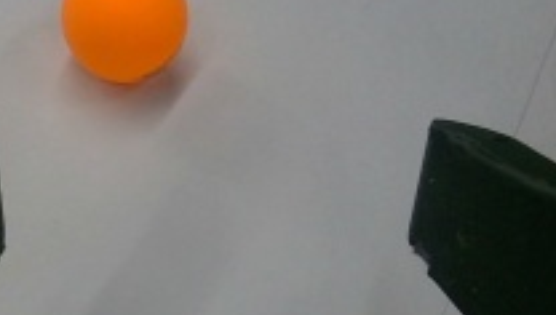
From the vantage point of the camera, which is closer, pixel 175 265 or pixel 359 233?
pixel 175 265

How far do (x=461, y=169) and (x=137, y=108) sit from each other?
117mm

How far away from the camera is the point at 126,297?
0.15m

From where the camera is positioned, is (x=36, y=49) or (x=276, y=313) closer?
(x=276, y=313)

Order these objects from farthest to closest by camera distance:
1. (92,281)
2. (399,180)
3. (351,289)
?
(399,180) → (351,289) → (92,281)

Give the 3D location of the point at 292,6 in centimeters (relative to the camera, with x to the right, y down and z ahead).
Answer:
(0.4, -5.8, 23.6)

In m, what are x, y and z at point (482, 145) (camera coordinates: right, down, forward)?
(0.033, -0.002, 0.103)

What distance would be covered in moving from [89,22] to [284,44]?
8.0 centimetres

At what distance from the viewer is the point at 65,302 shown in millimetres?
149

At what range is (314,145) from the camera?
201mm

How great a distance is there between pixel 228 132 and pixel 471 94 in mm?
96

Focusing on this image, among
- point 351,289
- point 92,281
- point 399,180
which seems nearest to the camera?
point 92,281

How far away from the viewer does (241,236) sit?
6.89 inches

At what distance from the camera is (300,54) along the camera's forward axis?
0.732 ft

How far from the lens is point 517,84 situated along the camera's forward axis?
0.798 feet

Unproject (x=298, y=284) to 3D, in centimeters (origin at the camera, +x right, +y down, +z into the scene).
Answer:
(0.5, 3.7, 17.1)

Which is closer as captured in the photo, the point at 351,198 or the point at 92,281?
the point at 92,281

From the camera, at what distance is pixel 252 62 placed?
0.21m

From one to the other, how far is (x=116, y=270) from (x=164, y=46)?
6.9 centimetres

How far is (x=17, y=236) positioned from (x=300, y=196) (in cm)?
8.8

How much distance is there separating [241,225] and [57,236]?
0.06m

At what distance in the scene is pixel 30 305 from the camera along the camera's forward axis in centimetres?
14.5

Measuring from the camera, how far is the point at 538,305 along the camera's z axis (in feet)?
0.29
